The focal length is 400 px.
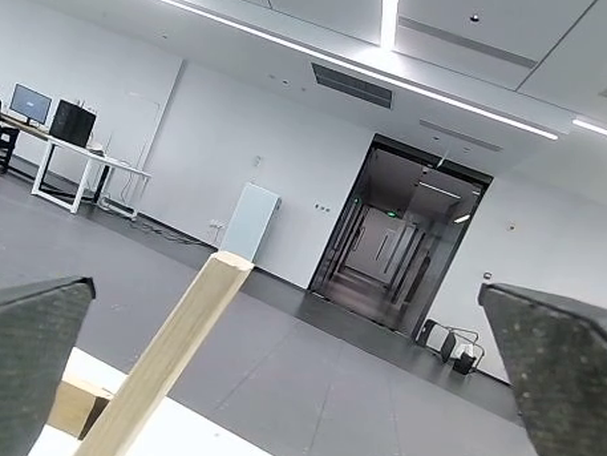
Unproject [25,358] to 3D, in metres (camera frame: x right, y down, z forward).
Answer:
(-0.047, 0.022, 0.065)

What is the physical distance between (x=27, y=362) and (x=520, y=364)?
9.0 centimetres

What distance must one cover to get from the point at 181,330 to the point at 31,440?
12.2 cm

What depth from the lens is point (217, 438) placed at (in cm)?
43.4

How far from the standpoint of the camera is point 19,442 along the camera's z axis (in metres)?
0.063

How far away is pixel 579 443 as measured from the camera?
62mm

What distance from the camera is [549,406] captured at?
0.069 m

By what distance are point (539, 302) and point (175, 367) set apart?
0.165 m

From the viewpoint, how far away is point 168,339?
18.8 centimetres

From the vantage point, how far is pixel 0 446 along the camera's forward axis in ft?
0.191

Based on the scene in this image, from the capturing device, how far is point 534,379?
0.073 metres

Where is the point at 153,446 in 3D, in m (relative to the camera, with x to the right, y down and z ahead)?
(-0.148, 0.214, 0.376)

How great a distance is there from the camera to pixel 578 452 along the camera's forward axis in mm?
62

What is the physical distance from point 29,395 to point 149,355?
129mm

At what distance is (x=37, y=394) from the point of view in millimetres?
69

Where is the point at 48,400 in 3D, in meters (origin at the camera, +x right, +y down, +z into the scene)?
(-0.049, 0.033, 0.073)
